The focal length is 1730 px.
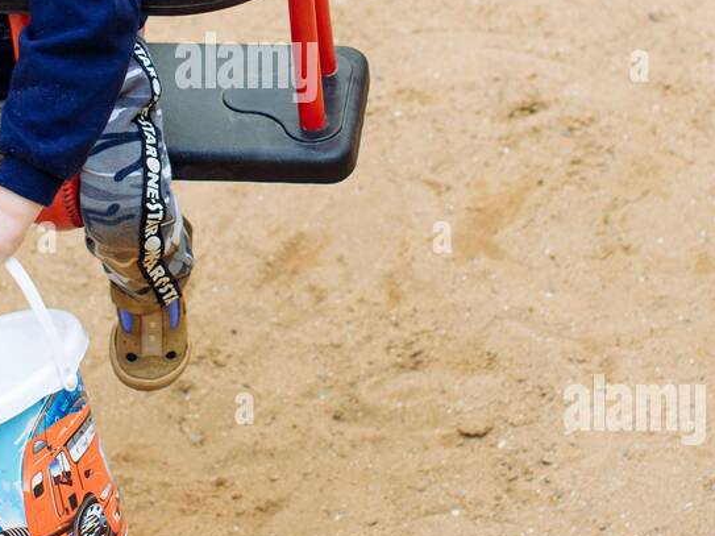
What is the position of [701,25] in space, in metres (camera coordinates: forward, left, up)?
(4.25, -0.84, 0.59)

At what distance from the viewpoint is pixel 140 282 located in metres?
2.71

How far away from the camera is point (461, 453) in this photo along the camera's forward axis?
3.18 metres

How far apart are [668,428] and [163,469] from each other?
92cm

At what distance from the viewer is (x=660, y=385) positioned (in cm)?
328

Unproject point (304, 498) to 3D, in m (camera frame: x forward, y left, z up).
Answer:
(3.11, 0.09, -0.41)

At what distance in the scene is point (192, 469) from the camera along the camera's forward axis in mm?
3169

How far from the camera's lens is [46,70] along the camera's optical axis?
2281mm

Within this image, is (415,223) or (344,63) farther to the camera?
(415,223)

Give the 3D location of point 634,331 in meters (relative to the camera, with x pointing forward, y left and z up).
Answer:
(3.41, -0.53, -0.12)

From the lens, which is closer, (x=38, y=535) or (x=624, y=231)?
(x=38, y=535)

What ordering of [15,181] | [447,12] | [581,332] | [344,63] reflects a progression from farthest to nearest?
[447,12] → [581,332] → [344,63] → [15,181]

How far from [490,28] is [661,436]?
4.60ft

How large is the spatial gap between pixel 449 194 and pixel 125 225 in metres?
1.34

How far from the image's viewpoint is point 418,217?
3.71m

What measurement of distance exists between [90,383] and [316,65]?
1.02m

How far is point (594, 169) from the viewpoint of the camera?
3.82 m

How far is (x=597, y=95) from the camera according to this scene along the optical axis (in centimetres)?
402

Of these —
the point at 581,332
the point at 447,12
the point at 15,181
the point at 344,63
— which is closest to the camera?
the point at 15,181

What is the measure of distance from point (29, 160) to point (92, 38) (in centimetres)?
19

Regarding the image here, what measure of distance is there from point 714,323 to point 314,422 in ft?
2.67

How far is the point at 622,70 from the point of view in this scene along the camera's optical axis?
411 cm

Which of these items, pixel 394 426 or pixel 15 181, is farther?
pixel 394 426
